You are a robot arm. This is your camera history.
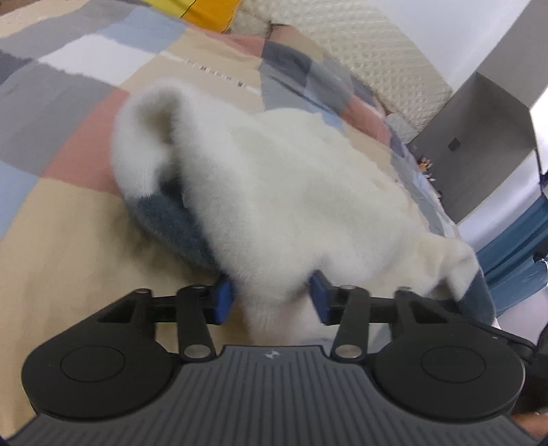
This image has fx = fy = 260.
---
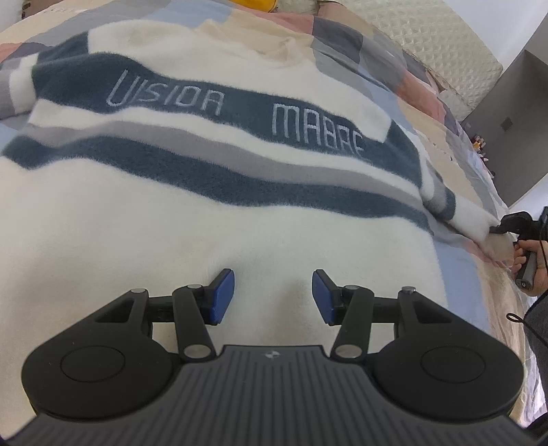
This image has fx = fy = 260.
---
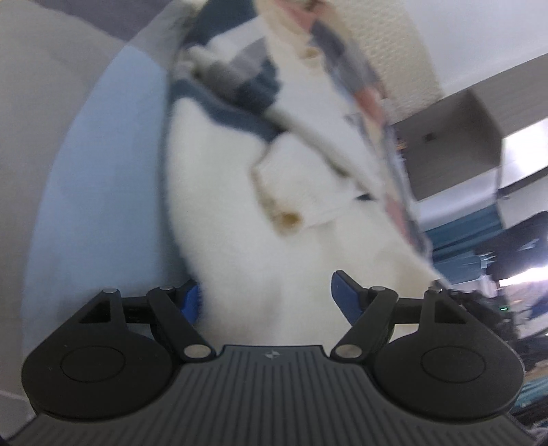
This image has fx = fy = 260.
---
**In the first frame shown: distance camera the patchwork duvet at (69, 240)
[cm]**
Around 13.6 cm.

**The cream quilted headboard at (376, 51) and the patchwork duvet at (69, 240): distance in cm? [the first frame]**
Around 127.6 cm, point to point.

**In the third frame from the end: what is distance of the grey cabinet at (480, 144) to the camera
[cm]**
It's 122.8 cm away.

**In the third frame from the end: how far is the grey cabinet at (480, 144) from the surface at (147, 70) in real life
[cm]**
I get 181.2 cm.

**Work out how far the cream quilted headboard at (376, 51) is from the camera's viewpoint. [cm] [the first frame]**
93.9 cm or so.

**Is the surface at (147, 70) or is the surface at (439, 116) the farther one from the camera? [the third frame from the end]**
Farther: the surface at (439, 116)

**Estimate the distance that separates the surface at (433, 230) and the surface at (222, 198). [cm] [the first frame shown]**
Roughly 73.4 cm in a straight line.

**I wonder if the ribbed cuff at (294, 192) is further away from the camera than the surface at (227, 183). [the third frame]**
yes

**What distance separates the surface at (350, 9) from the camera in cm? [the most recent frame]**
Roughly 88.0 cm.

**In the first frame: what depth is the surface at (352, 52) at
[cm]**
I'd say 94.3 cm.

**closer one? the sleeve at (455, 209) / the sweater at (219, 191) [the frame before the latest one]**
the sweater

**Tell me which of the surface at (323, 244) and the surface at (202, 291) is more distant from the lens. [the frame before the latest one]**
The surface at (323, 244), I'd say.

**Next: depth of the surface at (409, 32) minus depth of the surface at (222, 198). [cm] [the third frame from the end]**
Something like 78.4 cm.

